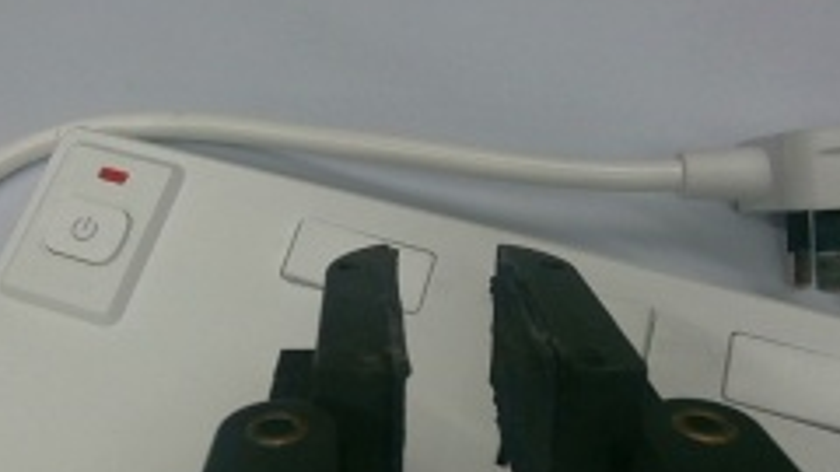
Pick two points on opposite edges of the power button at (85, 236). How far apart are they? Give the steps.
True span ~ 1.3 cm
Opposite edges: (78, 261), (95, 203)
Span in the image = sqrt((95 - 78)**2 + (261 - 203)**2) = 60 px
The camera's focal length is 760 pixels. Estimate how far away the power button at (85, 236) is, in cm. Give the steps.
Distance from the camera = focal length * true span / span in the image = 760 * 1.3 / 60 = 16.5 cm
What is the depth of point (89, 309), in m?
0.156
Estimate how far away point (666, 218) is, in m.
0.182
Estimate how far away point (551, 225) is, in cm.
18.4
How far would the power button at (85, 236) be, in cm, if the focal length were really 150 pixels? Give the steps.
Distance from the camera = focal length * true span / span in the image = 150 * 1.3 / 60 = 3.2 cm
